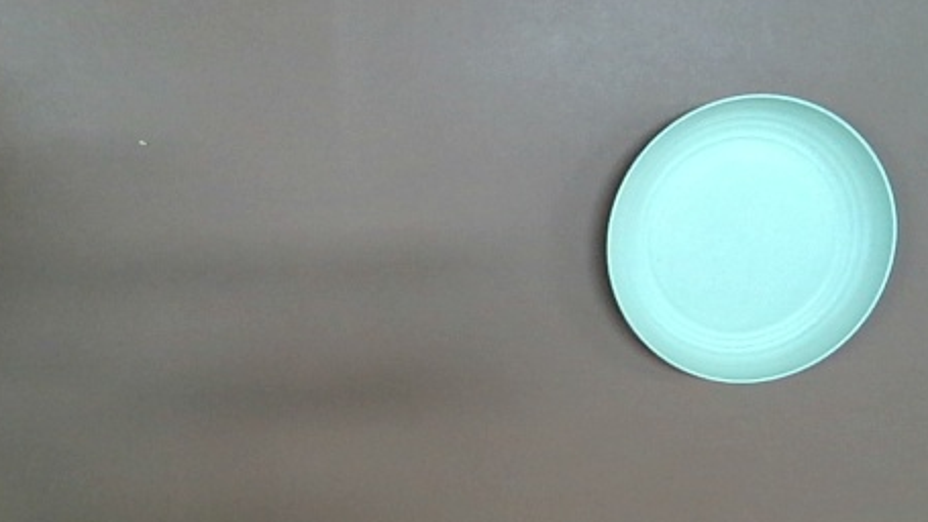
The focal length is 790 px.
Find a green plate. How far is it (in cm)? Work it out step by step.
Location: (753, 215)
Endpoints: (646, 344), (856, 133)
Size in pixels = √((856 - 646)² + (344 - 133)²) = 298 px
Actual size ≈ 22.5 cm
Distance = focal length · actual size / size in pixels = 790 · 22.5 / 298 = 59.6 cm
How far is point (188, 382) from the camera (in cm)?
65.9
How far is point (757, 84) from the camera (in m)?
0.60
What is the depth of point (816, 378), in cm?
65.4
